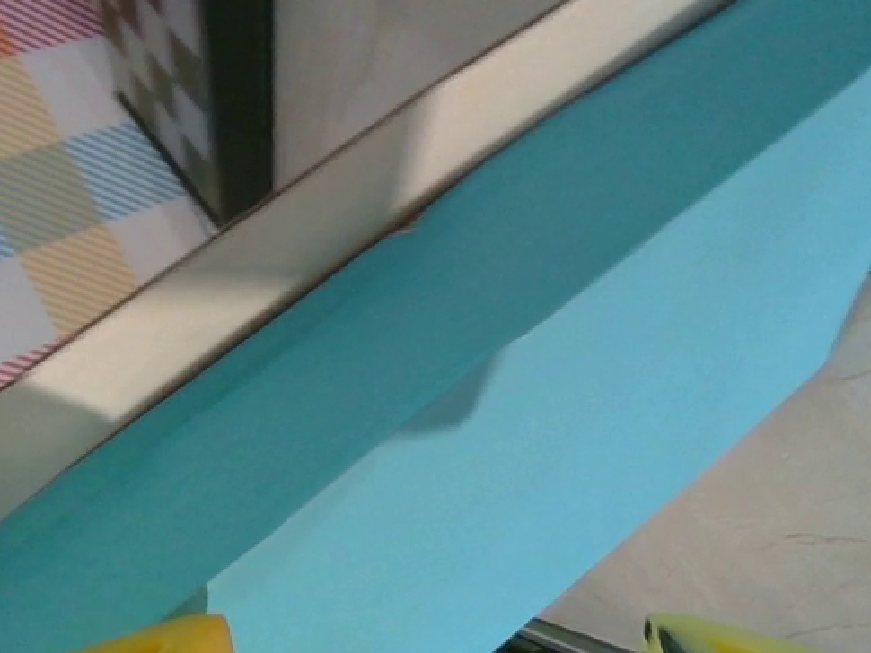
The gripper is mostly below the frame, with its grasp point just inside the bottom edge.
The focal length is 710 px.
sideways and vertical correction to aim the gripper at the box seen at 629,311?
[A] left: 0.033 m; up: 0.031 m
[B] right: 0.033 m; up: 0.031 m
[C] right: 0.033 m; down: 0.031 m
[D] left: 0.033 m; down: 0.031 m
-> [B]
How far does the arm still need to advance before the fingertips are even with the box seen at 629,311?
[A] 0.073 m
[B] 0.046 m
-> [B]
